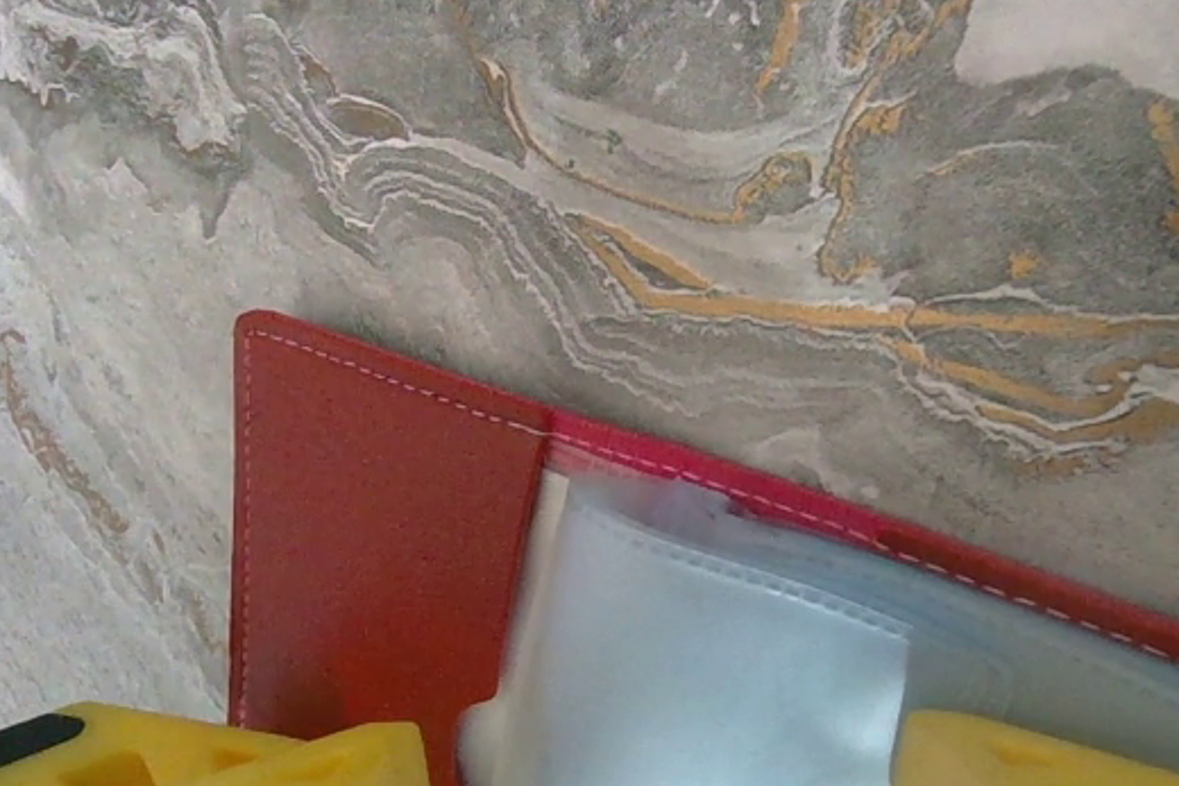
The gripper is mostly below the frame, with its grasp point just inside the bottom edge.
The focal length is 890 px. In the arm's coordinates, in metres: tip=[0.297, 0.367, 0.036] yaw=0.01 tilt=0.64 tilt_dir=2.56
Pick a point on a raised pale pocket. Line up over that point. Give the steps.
Raised pale pocket: at (699, 719)
Spot straight below the gripper: (720, 716)
Error right in the image ~ -0.003 m
Error up in the image ~ -0.001 m
Image right, in the arm's axes = (cos(yaw), sin(yaw)) = (cos(0.01), sin(0.01)) = (1.000, 0.010)
Image up, in the arm's axes = (-sin(yaw), cos(yaw)) = (-0.010, 1.000)
Move = error right * image right + error up * image up = -0.003 * (1.000, 0.010) + (-0.001) * (-0.010, 1.000) = (-0.003, -0.001) m
New position = tip + move = (0.297, 0.367) + (-0.003, -0.001) = (0.294, 0.366) m
Length of the move = sqrt((-0.003)**2 + (-0.001)**2) = 0.003 m
Lined up already (within 0.02 m)? 0.003 < 0.02, so yes
